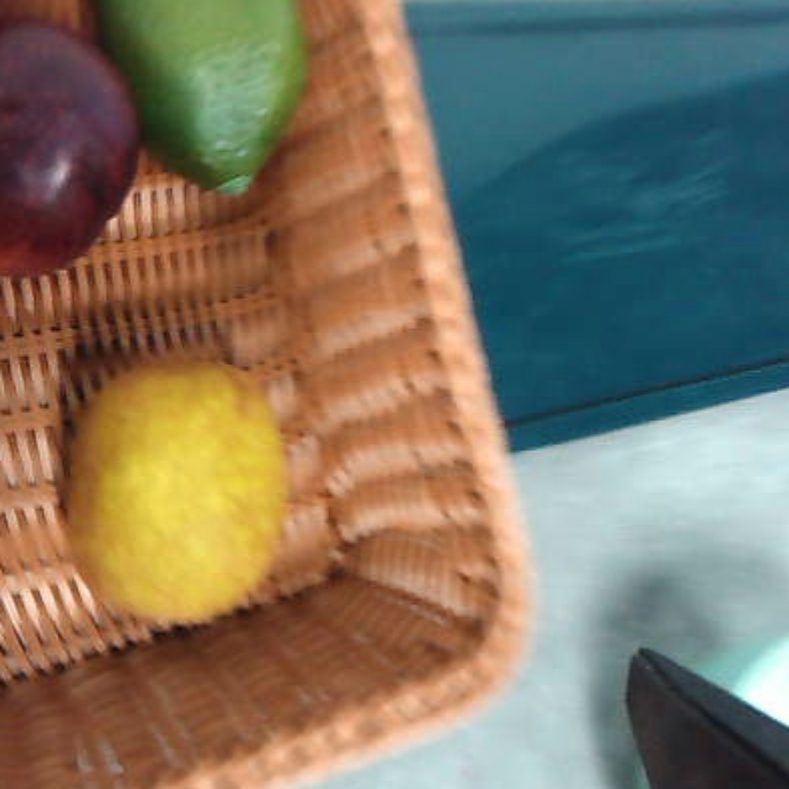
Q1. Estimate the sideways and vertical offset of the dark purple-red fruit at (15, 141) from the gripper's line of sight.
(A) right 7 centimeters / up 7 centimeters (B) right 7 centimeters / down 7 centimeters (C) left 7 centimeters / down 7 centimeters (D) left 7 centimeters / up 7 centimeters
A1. (D) left 7 centimeters / up 7 centimeters

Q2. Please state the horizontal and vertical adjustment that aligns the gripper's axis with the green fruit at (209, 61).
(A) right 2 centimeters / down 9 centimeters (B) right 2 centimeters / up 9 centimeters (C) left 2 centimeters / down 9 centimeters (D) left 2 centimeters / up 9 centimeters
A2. (D) left 2 centimeters / up 9 centimeters

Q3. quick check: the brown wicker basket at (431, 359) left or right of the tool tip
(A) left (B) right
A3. (B) right

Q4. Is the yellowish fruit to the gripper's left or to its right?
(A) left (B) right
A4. (A) left

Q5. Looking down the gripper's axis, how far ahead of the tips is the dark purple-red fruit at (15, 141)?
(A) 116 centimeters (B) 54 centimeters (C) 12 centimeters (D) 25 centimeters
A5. (C) 12 centimeters

